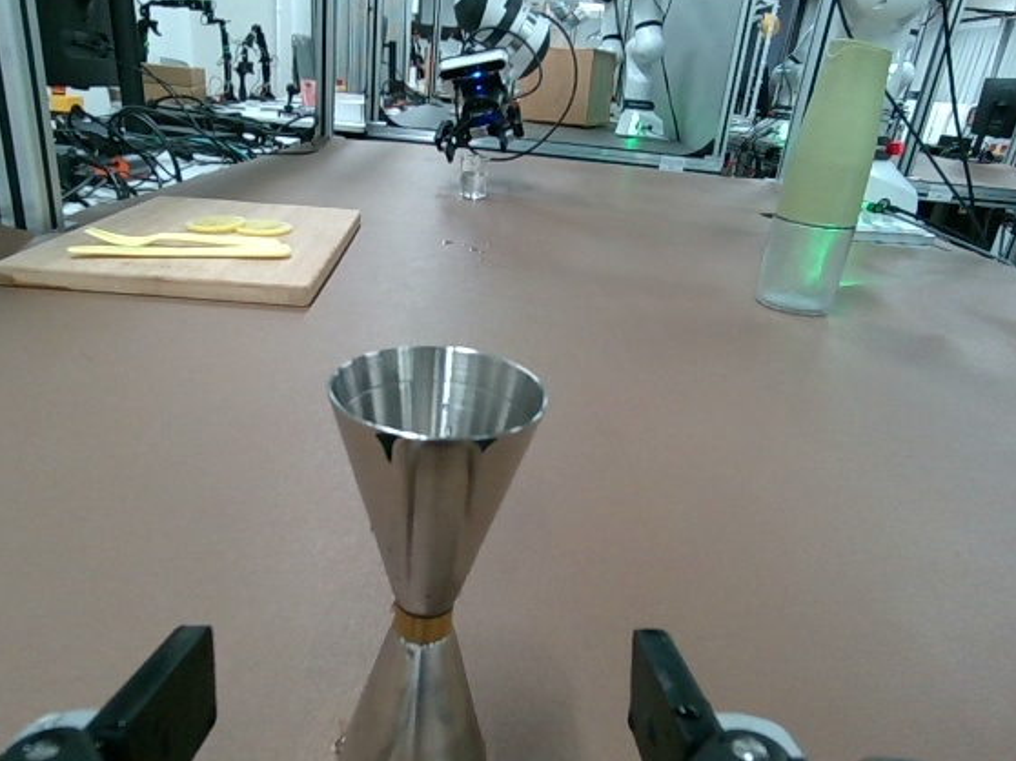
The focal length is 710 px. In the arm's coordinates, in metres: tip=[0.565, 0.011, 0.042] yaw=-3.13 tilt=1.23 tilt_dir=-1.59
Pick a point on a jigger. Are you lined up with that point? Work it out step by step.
Jigger: at (432, 552)
Spot straight below the gripper: (426, 641)
Offset right in the image ~ 0.000 m
Offset up in the image ~ 0.001 m
Image right, in the arm's axes = (cos(yaw), sin(yaw)) = (cos(-3.13), sin(-3.13)) = (-1.000, -0.012)
Image up, in the arm's axes = (-sin(yaw), cos(yaw)) = (0.012, -1.000)
Move = offset right * image right + offset up * image up = 0.000 * (-1.000, -0.012) + 0.001 * (0.012, -1.000) = (0.000, -0.001) m
Target = tip + move = (0.565, 0.011) + (0.000, -0.001) = (0.565, 0.010) m
Distance to move = sqrt(0.000**2 + (-0.001)**2) = 0.001 m
Lined up (within 0.02 m)? 0.001 < 0.02, so yes
